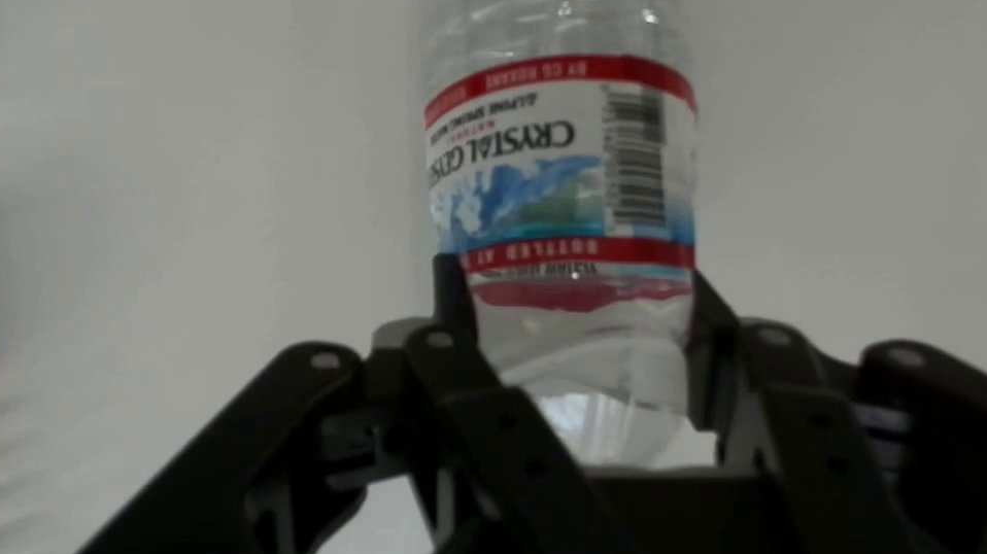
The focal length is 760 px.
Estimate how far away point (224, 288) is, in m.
0.201
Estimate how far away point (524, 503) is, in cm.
8.1
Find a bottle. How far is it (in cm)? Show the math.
Location: (559, 111)
Endpoints: (426, 155), (694, 151)
Size in pixels = sqrt((694 - 426)**2 + (155 - 151)**2) = 268 px
Physical size ~ 6.1 cm
Distance = focal length * physical size / size in pixels = 760 * 6.1 / 268 = 17.3 cm
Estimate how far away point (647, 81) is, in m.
0.163
